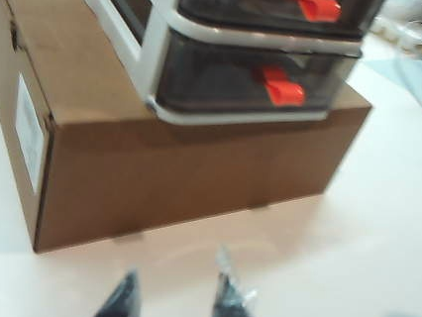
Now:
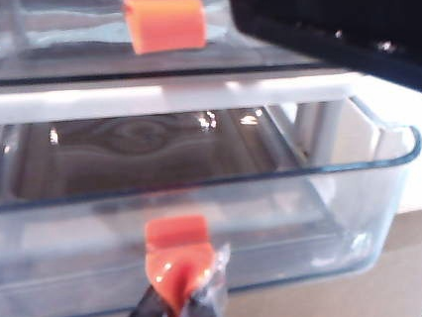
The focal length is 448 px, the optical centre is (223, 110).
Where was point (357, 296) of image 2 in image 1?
[312, 156]
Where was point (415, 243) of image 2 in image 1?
[344, 128]
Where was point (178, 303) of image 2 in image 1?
on the gripper
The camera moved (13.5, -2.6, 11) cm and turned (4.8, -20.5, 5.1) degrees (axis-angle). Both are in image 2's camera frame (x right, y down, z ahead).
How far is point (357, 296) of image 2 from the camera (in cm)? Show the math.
Same point in image 1: (312, 156)
Lens distortion: small
Without the rotation = (312, 156) rotated by (-4.8, 20.5, -5.1) degrees = (509, 187)
Shift in x = 509 - 357 = 152 px
Pixels from centre = 509 - 223 = 286 px
Depth = (focal length × move right - pixels from centre × move ahead) / shift = (448 × 13.5 - 286 × 11) / 152 = (6048 - 3146) / 152 = 2902 / 152 = 19.1 cm
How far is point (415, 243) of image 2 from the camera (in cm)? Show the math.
Same point in image 1: (344, 128)
Lens distortion: small
Without the rotation = (344, 128) rotated by (-4.8, 20.5, -5.1) degrees = (549, 152)
Shift in x = 549 - 415 = 134 px
Pixels from centre = 549 - 223 = 326 px
Depth = (focal length × move right - pixels from centre × move ahead) / shift = (448 × 13.5 - 326 × 11) / 134 = (6048 - 3586) / 134 = 2462 / 134 = 18.4 cm
